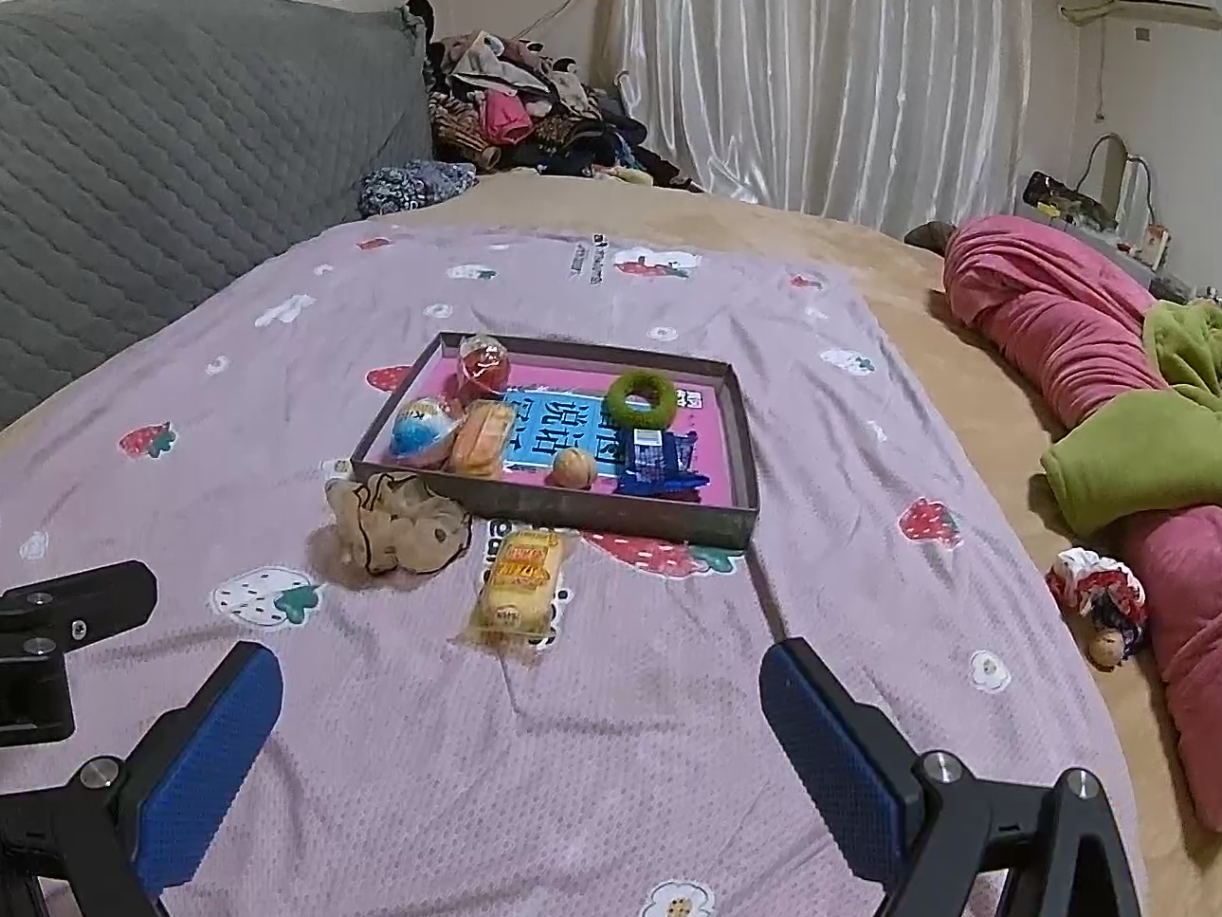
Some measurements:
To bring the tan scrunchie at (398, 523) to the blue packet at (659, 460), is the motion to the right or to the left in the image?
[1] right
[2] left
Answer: [1] right
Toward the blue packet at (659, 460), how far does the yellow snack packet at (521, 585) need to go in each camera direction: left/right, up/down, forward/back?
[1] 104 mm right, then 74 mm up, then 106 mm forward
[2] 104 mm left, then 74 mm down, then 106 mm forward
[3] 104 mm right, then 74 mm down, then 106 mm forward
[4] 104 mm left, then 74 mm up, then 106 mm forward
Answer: [1] 104 mm right, then 74 mm up, then 106 mm forward
